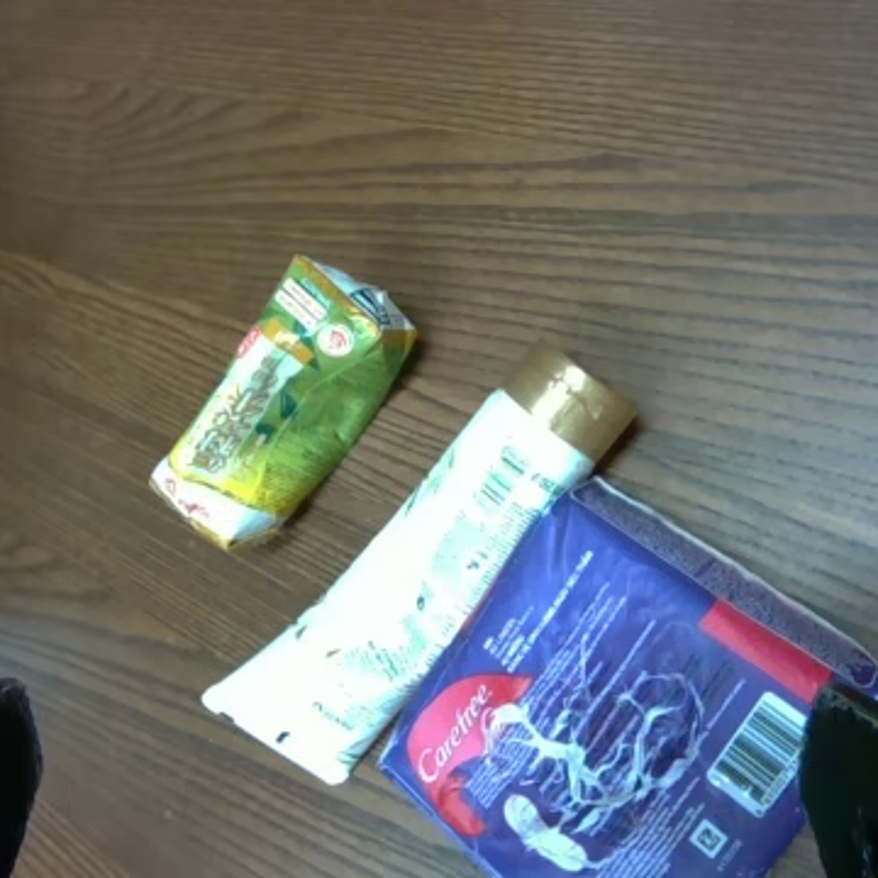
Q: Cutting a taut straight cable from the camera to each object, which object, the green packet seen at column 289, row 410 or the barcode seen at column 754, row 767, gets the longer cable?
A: the green packet
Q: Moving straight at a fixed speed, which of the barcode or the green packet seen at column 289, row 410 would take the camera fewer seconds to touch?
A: the barcode
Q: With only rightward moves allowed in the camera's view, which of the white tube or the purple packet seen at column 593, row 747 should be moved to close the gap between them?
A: the white tube
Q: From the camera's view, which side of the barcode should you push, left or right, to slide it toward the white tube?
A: right
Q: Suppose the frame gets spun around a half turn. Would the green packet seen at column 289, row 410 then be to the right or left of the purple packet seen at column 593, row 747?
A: right
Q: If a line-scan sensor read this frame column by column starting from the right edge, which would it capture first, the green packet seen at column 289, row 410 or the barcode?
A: the barcode
